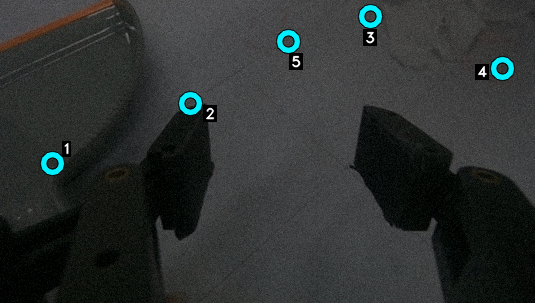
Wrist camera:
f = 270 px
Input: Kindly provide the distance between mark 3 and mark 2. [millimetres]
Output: Roughly 147 millimeters.
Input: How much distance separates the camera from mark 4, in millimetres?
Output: Roughly 178 millimeters.
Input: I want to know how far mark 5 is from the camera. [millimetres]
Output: Roughly 192 millimeters.
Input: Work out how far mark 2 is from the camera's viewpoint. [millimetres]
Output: Roughly 168 millimeters.
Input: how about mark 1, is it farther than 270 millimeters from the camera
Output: No.
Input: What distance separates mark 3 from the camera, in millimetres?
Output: Roughly 202 millimeters.
